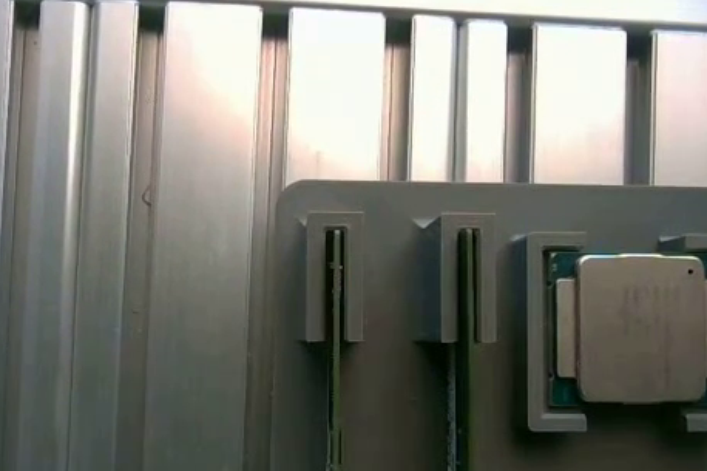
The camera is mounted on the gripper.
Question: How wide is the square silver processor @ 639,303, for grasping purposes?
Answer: approximately 0.038 meters

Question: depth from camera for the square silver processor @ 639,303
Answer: approximately 0.174 meters

